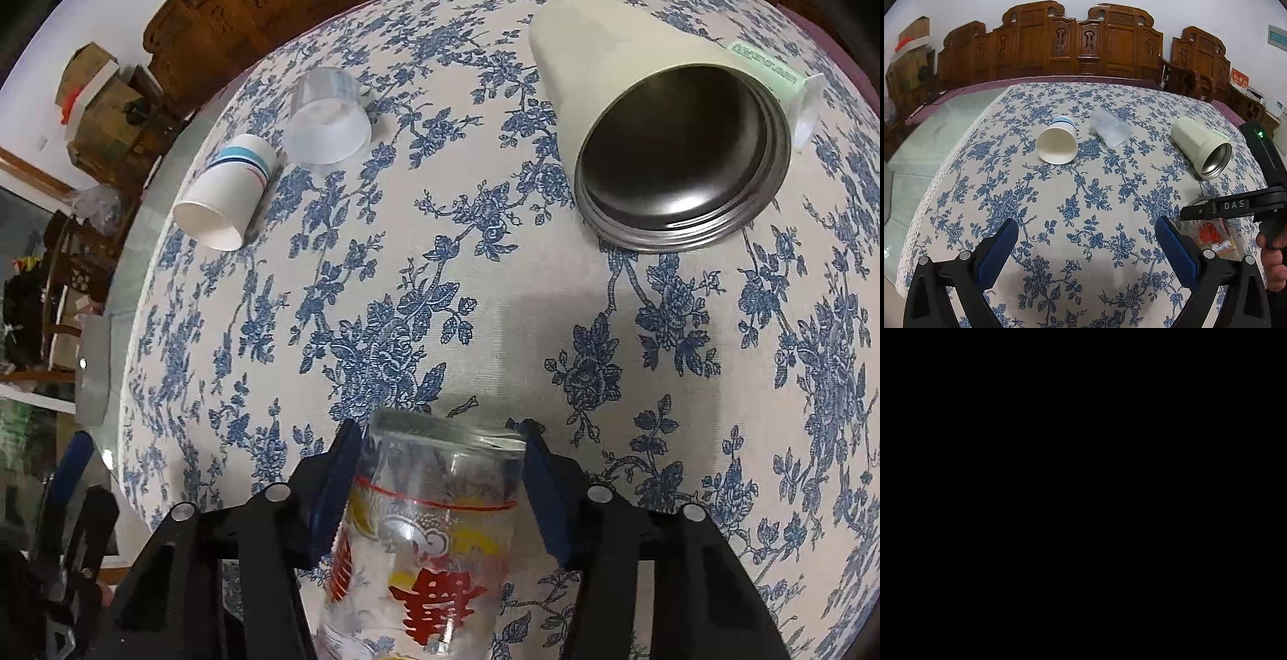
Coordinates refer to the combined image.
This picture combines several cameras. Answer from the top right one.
Q1. quick check: pixel x=1146, y=309 or the cream steel-lined tumbler at x=1201, y=145 closer to cam? Use a full sentence.
A1. Of pixel x=1146, y=309 and the cream steel-lined tumbler at x=1201, y=145, the one in front from the camera's view is pixel x=1146, y=309.

Q2. The white paper cup at x=1058, y=145 and pixel x=1002, y=158: distance? Use a full sentence.
A2. Measured in 3D, the distance from the white paper cup at x=1058, y=145 to pixel x=1002, y=158 is 11.8 centimeters.

Q3. Work out how far the blue floral tablecloth at x=1059, y=203 is from the camera's viewpoint. Use a full sentence.
A3. The distance from the camera to the blue floral tablecloth at x=1059, y=203 is 23.7 centimeters.

Q4. Guess how far the white paper cup at x=1058, y=145 is from the lens. Use a full sentence.
A4. Along the camera's viewing axis, the white paper cup at x=1058, y=145 is 27.9 centimeters out.

Q5. Of the two, pixel x=951, y=246 and pixel x=993, y=299, which is closest to the camera? Use a full sentence.
A5. Of pixel x=951, y=246 and pixel x=993, y=299, the shallower in depth is pixel x=993, y=299.

